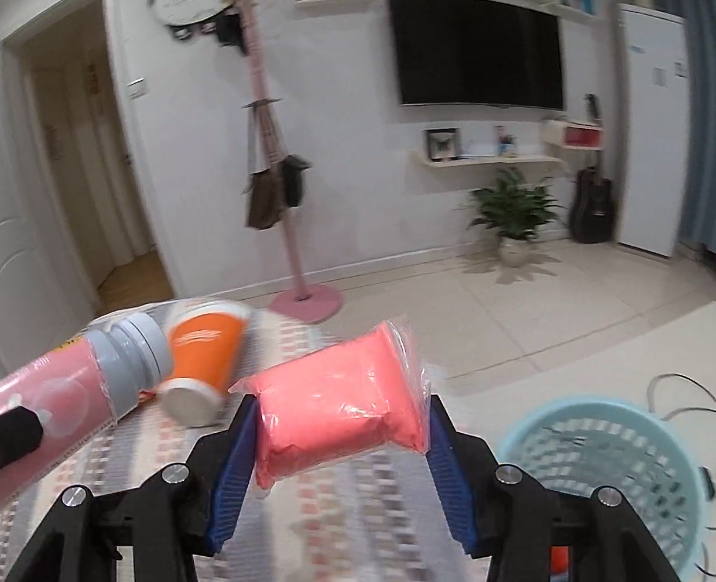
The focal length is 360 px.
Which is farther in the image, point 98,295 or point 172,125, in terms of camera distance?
point 98,295

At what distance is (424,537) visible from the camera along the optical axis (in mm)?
181

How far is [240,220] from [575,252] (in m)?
2.018

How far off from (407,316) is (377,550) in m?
1.486

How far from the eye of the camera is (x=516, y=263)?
6.208ft

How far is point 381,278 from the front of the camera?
1.970 meters

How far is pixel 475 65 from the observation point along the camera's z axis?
152.2cm

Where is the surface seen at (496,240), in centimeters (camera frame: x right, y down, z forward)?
(84.7, -31.5, 208.3)

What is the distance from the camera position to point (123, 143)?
2.535m

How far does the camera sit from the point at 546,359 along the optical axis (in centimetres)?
129.9

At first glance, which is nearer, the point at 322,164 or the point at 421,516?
the point at 421,516

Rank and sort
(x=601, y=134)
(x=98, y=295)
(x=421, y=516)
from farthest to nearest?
(x=98, y=295) → (x=601, y=134) → (x=421, y=516)

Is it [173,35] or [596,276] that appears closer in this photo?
[173,35]

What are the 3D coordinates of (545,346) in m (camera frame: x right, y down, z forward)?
(0.792, 0.222, 1.358)

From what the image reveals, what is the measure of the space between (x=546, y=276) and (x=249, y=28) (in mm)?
1901

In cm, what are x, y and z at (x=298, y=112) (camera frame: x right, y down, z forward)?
(-27.6, -85.7, 156.1)

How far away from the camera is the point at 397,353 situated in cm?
11.7

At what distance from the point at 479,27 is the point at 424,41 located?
0.338m

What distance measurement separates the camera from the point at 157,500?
0.192 feet

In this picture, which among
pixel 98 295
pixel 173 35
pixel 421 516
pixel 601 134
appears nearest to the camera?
pixel 421 516

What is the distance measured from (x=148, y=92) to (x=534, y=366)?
6.922 feet

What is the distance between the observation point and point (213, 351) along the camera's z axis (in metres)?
0.296

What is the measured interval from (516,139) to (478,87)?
414mm
